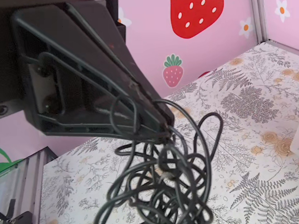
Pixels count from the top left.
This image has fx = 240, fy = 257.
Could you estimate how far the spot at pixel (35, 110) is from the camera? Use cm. about 15.4 centimetres
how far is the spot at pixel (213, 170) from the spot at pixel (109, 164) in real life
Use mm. about 257 millimetres
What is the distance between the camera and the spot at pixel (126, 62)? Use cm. about 13.2 centimetres
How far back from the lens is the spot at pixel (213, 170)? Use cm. about 43.4 centimetres
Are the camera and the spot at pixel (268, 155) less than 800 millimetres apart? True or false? true
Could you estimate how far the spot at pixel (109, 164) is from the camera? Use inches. about 23.3 inches
